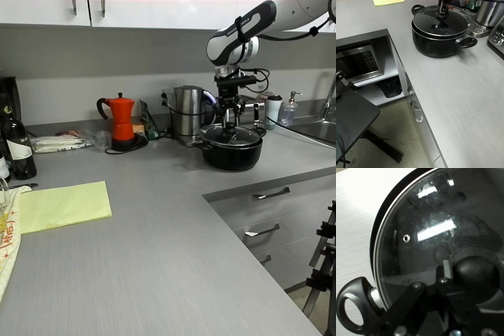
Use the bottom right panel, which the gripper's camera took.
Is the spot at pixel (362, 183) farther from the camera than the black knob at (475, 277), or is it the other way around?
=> The spot at pixel (362, 183)
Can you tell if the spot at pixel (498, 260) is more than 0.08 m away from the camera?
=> Yes
